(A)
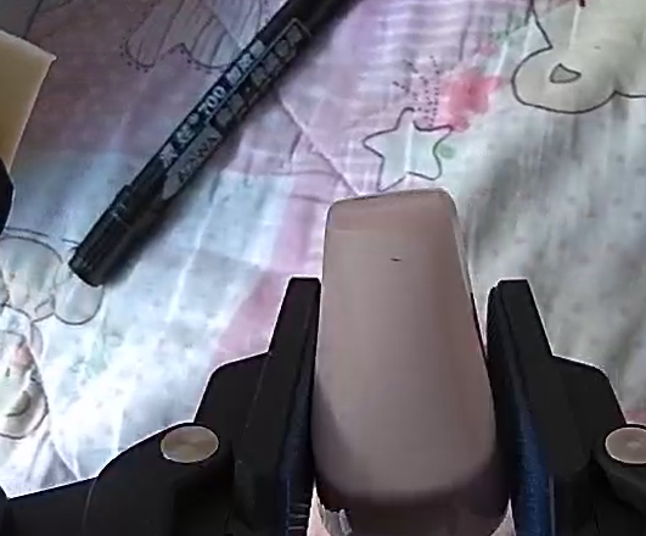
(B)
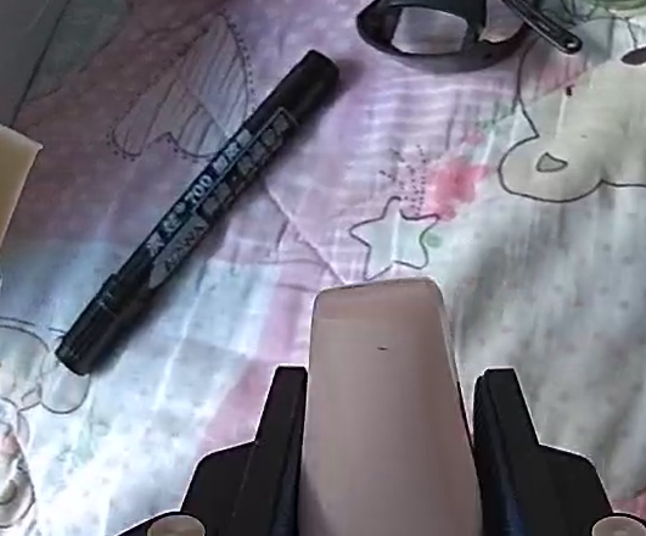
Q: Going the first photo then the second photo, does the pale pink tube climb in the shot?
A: No.
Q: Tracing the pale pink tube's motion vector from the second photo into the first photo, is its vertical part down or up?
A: Up.
